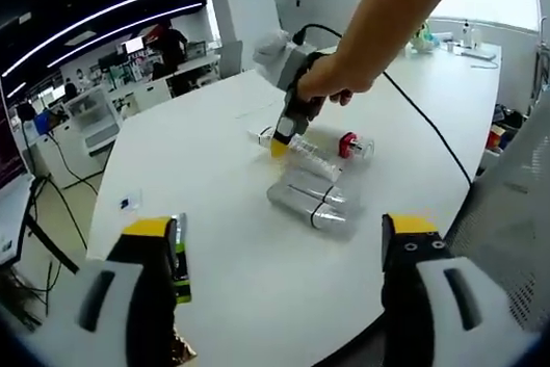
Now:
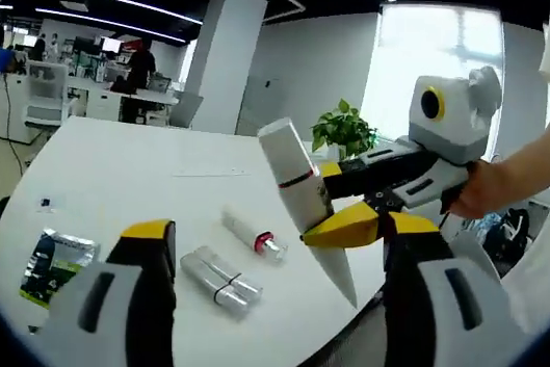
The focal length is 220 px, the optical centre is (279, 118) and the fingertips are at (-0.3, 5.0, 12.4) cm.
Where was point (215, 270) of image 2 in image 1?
[305, 192]
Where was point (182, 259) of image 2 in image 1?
[267, 192]
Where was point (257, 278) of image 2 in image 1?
[350, 186]
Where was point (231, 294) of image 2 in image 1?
[327, 214]
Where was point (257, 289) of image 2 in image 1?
[353, 199]
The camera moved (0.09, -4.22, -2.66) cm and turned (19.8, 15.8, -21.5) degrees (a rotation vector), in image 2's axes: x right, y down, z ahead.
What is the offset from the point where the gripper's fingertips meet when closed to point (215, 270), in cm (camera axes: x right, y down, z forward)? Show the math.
Same point in image 1: (305, 192)
Lens distortion: too large to triangulate
Depth ≈ 24.7 cm
Right of the camera ≈ -9.0 cm
Down from the camera ≈ 21.6 cm
Offset = (right, down, depth) - fingertips = (-9.0, 21.6, 24.7) - (-0.3, 5.0, 12.4) = (-8.7, 16.6, 12.3) cm
Between the fingers? no
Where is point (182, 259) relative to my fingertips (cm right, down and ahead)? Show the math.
Same point in image 1: (267, 192)
Lens distortion: too large to triangulate
Depth ≈ 25.0 cm
Right of the camera ≈ -14.2 cm
Down from the camera ≈ 20.6 cm
Offset = (right, down, depth) - fingertips = (-14.2, 20.6, 25.0) - (-0.3, 5.0, 12.4) = (-13.9, 15.6, 12.6) cm
Between the fingers? no
